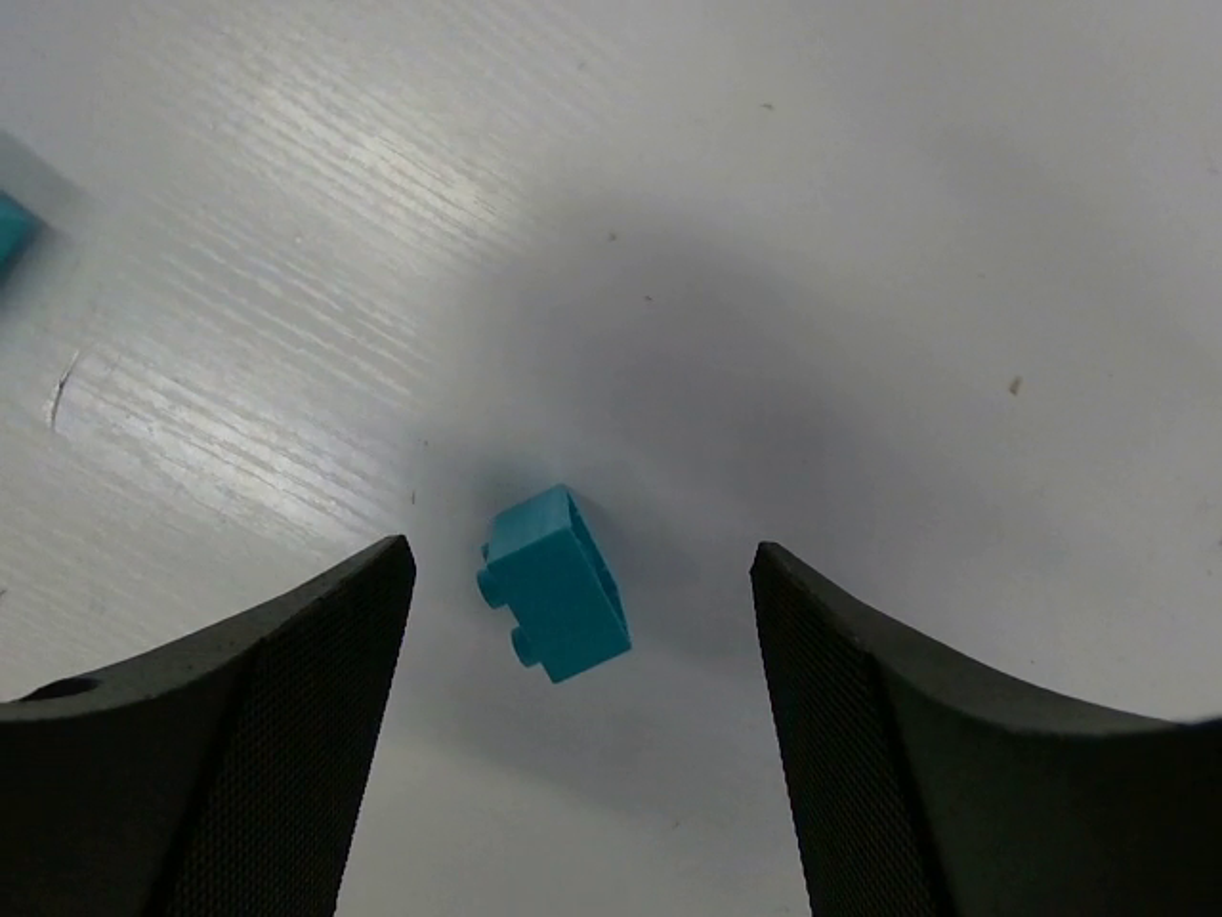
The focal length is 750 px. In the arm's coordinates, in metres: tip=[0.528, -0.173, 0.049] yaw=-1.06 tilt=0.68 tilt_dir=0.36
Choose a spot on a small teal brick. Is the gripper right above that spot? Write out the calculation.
Small teal brick: at (556, 583)
Spot straight below the gripper: (576, 545)
Error right in the picture ≈ -0.004 m
Error up in the picture ≈ -0.008 m
Picture right, in the arm's axes = (cos(yaw), sin(yaw)) = (cos(-1.06), sin(-1.06)) = (0.489, -0.872)
Picture up, in the arm's axes = (-sin(yaw), cos(yaw)) = (0.872, 0.489)
Move = error right × picture right + error up × picture up = -0.004 × (0.489, -0.872) + (-0.008) × (0.872, 0.489) = (-0.009, 0.000) m
Target = tip + move = (0.528, -0.173) + (-0.009, 0.000) = (0.519, -0.173) m
Distance to move = √((-0.009)² + 0.000²) = 0.009 m
Lined up (within 0.02 m)? 0.009 < 0.02, so yes
